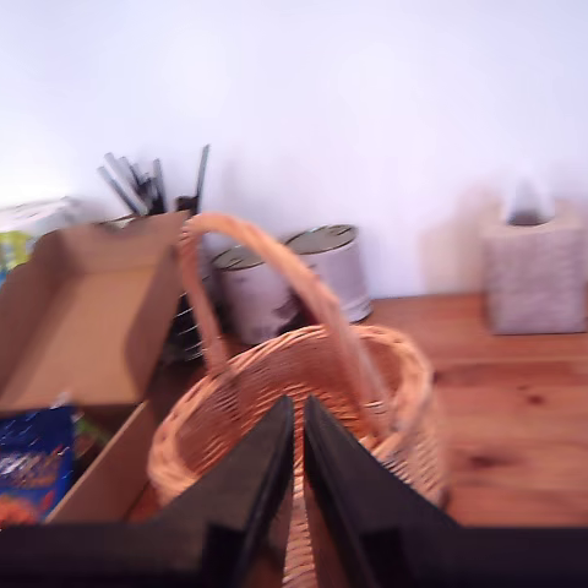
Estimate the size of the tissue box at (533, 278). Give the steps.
Actual size ≈ 16.7 cm
Edge pixels: (531, 184), (535, 333)
Size in pixels = √((535 - 531)² + (333 - 184)²) = 149 px
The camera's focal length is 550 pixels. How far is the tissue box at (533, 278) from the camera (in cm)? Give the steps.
Distance from the camera = focal length × actual size / size in pixels = 550 × 16.7 / 149 = 61.6 cm
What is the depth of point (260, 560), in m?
0.085
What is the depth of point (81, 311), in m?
0.681
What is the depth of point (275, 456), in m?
0.099
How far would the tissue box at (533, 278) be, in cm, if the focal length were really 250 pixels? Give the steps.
Distance from the camera = focal length × actual size / size in pixels = 250 × 16.7 / 149 = 28.0 cm
